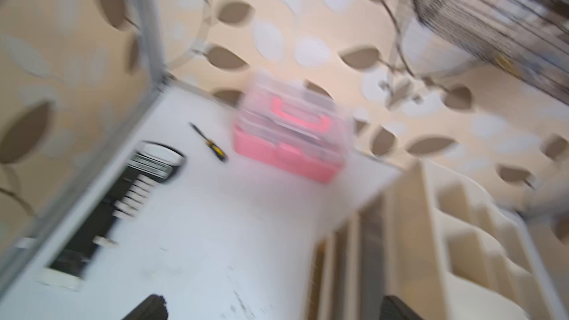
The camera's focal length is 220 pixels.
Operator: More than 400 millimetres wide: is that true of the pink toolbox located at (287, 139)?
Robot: Nope
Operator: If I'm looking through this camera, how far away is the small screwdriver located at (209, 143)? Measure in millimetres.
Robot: 513 millimetres
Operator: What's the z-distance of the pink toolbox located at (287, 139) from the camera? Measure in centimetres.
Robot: 47.0 centimetres
